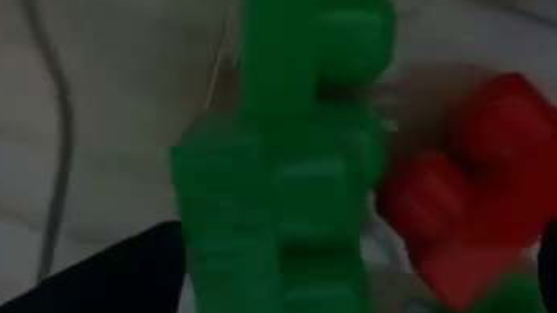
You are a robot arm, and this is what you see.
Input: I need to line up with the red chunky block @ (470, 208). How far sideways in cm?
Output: 3 to the right
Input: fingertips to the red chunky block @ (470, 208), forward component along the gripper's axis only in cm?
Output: 3
